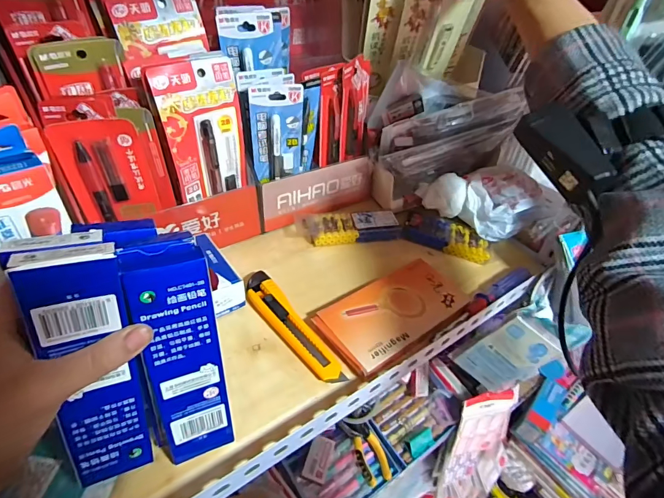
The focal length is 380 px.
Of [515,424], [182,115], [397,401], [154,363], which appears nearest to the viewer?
[154,363]

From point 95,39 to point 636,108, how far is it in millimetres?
445

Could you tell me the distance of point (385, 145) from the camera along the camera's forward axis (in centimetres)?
51.7

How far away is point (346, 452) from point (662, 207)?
0.608 m

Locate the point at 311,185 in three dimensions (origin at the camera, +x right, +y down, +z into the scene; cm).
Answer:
(-2.8, -8.7, 52.7)

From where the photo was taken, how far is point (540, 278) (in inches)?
19.02

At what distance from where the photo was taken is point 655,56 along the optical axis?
12.31 inches

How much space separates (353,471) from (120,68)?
2.191ft

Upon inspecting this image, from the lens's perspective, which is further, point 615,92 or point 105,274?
point 615,92

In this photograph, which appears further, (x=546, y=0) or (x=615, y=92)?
(x=546, y=0)

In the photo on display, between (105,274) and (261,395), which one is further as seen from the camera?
(261,395)

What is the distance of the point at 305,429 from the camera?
32.2 centimetres

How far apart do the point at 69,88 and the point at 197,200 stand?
0.158m

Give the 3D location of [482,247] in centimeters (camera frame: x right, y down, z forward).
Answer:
(20.7, -0.2, 52.7)

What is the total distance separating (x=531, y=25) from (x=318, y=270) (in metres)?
0.323

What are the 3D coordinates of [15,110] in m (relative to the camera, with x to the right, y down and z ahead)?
(-0.238, -0.104, 0.288)

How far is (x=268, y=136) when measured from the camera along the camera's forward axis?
45.6 centimetres

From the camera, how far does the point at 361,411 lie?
0.695 meters

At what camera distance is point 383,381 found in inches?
14.36

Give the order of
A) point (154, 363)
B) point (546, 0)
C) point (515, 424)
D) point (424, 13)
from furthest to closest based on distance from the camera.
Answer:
point (515, 424) > point (424, 13) > point (546, 0) > point (154, 363)

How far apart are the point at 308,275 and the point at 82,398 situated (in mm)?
271

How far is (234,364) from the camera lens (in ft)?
1.245

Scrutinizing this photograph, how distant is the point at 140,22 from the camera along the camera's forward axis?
1.229ft
